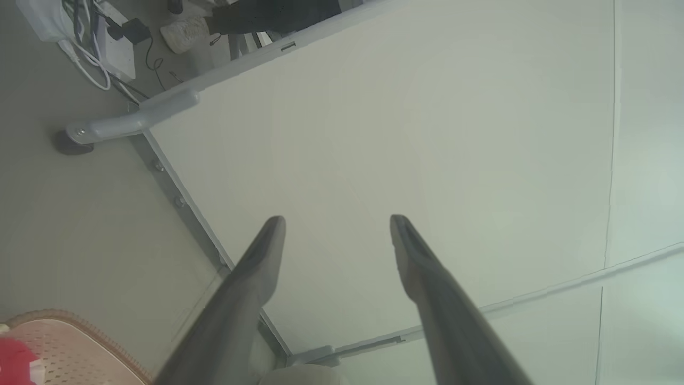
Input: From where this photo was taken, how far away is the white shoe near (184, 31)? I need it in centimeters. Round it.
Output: 108 cm
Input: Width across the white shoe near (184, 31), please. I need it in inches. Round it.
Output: 5 in
